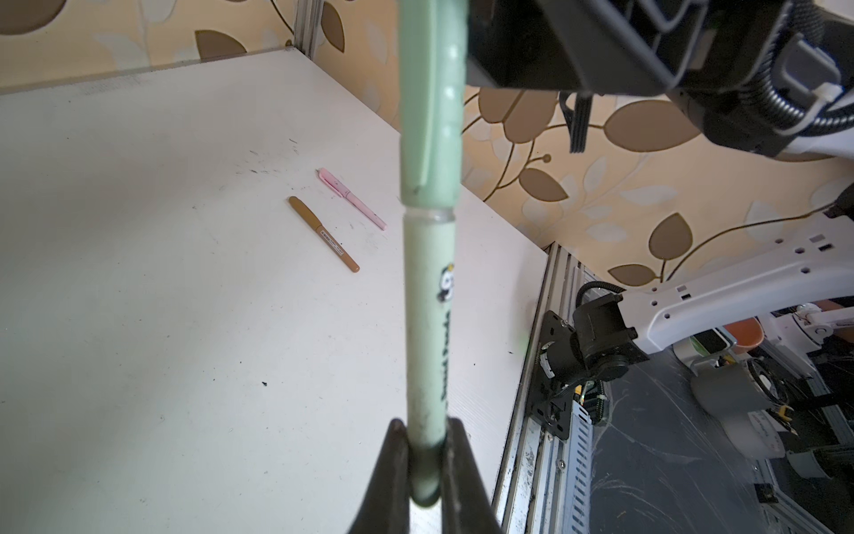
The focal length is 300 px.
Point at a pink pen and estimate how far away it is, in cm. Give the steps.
Position in the image: (330, 180)
Edges: (318, 169), (384, 229)
Apparent span = √((384 − 318)² + (229 − 169)²) = 89 px
Real span ≈ 14.0 cm
Distance from the camera = focal length × real span / apparent span = 300 × 14.0 / 89 = 47.2 cm
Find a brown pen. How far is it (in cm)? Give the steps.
Position in the image: (309, 217)
Edges: (290, 196), (359, 270)
Apparent span = √((359 − 290)² + (270 − 196)²) = 101 px
Real span ≈ 14.1 cm
Distance from the camera = focal length × real span / apparent span = 300 × 14.1 / 101 = 41.9 cm
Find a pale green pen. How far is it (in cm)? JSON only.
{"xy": [434, 21], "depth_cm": 5.1}
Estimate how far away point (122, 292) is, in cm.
28.9
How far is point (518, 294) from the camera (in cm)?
54.7
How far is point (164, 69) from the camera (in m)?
0.48
